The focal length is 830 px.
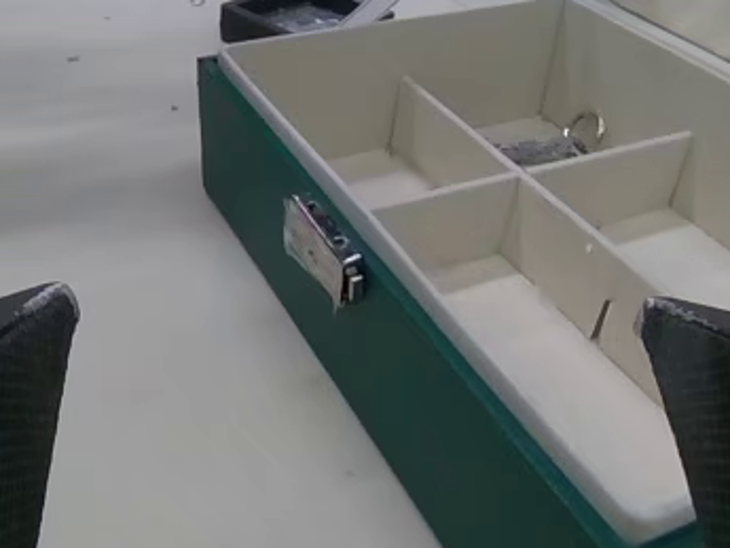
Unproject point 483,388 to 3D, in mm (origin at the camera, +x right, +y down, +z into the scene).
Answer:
(25, 25, 183)

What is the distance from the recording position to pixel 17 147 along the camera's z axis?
34.2cm

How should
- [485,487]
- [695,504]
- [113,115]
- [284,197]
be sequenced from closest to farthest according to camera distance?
[695,504] < [485,487] < [284,197] < [113,115]

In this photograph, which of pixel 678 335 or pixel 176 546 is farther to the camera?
pixel 176 546

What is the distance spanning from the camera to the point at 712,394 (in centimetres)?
9.2

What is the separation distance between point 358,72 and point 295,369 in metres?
0.129

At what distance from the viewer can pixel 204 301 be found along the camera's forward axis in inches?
10.83

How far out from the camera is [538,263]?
28.5 centimetres

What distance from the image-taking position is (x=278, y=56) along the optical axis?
0.993 feet

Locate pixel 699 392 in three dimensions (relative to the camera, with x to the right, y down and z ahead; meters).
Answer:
(0.037, 0.013, 0.095)

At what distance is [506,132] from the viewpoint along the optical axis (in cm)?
36.4

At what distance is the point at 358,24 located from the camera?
12.39 inches

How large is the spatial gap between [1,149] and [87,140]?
0.036 metres

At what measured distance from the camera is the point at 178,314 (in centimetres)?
26.9

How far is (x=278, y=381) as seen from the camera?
0.251 m

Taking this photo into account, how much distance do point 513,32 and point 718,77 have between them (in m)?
0.085

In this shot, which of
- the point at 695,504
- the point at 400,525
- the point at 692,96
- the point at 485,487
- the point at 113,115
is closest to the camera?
the point at 695,504

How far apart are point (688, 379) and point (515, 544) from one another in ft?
0.311

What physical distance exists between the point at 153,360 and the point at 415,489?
89mm

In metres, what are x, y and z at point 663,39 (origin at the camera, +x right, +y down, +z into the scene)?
(0.117, -0.093, 0.334)

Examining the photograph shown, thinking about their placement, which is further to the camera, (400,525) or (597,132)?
(597,132)

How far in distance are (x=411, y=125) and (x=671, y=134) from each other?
0.324 feet
